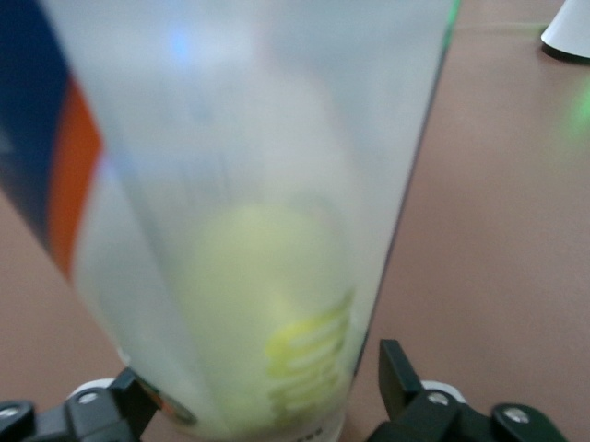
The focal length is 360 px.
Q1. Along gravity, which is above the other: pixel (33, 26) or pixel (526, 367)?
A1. Pixel (33, 26)

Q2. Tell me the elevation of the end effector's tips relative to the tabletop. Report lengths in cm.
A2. 4.4 centimetres

